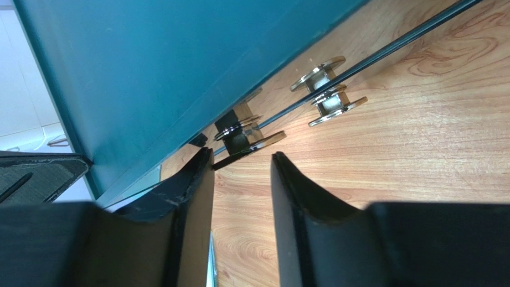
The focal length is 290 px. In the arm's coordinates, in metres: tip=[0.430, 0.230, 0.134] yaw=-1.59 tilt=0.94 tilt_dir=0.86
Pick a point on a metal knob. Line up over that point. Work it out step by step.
Metal knob: at (239, 134)
Where the gripper would land: (358, 107)
Gap right in the image ≈ 0.012 m (as if seen from straight overhead; perspective puts the point's pixel left of the landing spot)
Gap up in the image ≈ 0.018 m (as if seen from straight overhead; perspective puts the point's pixel below the landing spot)
Image right, in the arm's axes = (cos(yaw), sin(yaw)) = (cos(-1.59), sin(-1.59)) = (-0.019, -1.000)
Image up, in the arm's axes = (-sin(yaw), cos(yaw)) = (1.000, -0.019)
Move = gap right * image right + gap up * image up = 0.012 * (-0.019, -1.000) + 0.018 * (1.000, -0.019) = (0.018, -0.012) m
Target = tip + move = (0.430, 0.230) + (0.018, -0.012) = (0.448, 0.218) m
Length of the move = sqrt(0.018^2 + (-0.012)^2) = 0.022 m
Lined up already (within 0.02 m)? 0.022 >= 0.02, so no
